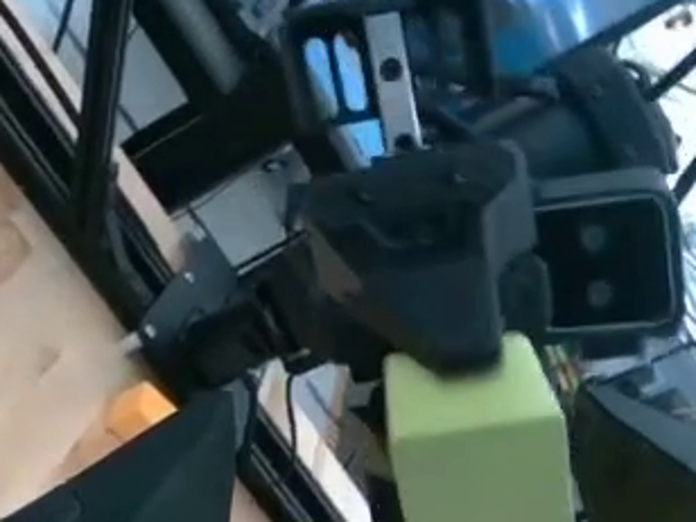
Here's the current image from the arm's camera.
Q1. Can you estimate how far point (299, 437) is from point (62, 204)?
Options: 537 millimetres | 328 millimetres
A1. 328 millimetres

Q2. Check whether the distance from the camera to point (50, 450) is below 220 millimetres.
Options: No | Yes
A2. No

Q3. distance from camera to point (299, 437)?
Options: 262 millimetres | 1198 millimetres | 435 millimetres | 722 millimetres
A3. 722 millimetres

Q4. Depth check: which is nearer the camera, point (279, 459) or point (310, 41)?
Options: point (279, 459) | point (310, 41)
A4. point (310, 41)

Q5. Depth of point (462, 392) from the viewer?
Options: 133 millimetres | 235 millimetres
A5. 133 millimetres

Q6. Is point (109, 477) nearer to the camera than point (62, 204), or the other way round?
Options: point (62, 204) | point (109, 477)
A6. point (109, 477)

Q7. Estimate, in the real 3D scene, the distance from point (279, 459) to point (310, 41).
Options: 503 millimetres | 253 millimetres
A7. 503 millimetres

